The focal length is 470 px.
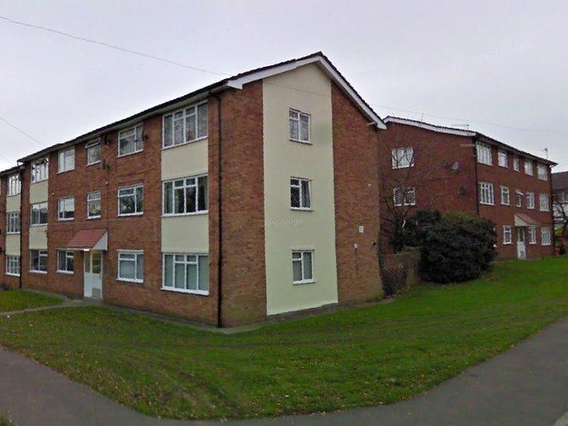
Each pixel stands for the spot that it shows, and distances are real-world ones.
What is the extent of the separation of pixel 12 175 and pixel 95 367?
78.0ft

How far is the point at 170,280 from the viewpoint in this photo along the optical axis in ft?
46.6

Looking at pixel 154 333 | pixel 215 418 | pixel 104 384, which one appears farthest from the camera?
pixel 154 333

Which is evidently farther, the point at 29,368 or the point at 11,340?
the point at 11,340

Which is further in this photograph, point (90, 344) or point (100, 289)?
point (100, 289)

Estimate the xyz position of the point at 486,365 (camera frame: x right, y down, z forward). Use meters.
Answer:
(3.09, 2.34, 7.20)

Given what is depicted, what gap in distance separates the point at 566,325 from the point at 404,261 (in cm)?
883

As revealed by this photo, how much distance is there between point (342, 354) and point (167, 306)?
7512 mm

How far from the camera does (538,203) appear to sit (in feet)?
115

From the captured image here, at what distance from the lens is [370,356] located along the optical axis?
7.79 metres

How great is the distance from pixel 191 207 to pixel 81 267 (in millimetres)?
8125

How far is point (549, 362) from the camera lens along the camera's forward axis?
7.37 metres

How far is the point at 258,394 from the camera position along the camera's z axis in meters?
5.96

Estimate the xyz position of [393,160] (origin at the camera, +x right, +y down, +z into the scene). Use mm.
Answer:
(6066, -2922, 25940)

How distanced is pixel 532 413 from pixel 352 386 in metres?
2.08

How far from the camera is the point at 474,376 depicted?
6.66 meters

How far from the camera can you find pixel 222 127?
12.9 m

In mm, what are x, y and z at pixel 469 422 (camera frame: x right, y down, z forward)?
(2008, 2265, 5089)

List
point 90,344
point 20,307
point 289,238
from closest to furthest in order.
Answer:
point 90,344
point 289,238
point 20,307

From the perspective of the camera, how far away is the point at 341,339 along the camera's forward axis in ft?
32.1

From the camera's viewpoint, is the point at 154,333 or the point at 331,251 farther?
the point at 331,251

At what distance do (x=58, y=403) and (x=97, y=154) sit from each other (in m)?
14.3

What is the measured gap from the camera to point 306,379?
660 centimetres
